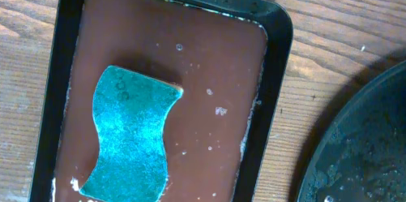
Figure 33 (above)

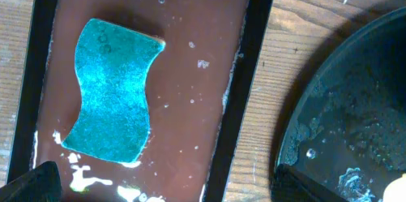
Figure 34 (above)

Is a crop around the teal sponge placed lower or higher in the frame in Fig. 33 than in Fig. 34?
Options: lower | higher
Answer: lower
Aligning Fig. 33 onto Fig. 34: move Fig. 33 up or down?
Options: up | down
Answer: up
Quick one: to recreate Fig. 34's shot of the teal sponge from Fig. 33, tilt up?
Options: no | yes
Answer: no
